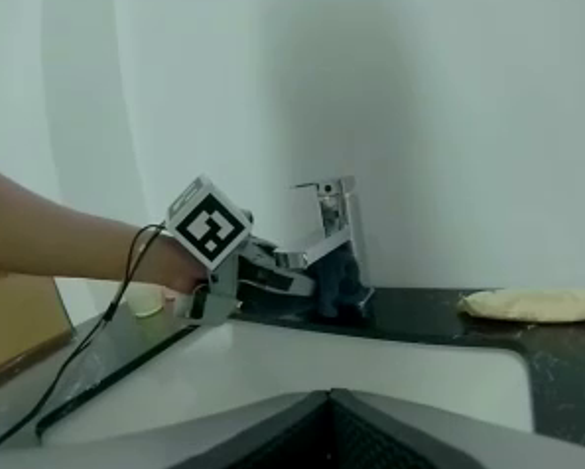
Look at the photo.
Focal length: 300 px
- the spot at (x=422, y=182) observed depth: 38.5 cm.
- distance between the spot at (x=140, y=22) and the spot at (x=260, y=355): 77.6 cm.
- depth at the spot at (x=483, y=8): 28.2 cm.
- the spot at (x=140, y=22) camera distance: 60.1 cm.
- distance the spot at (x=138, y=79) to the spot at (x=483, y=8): 71.3 cm.
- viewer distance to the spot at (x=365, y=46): 37.6 cm.
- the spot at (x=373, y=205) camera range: 43.0 cm.
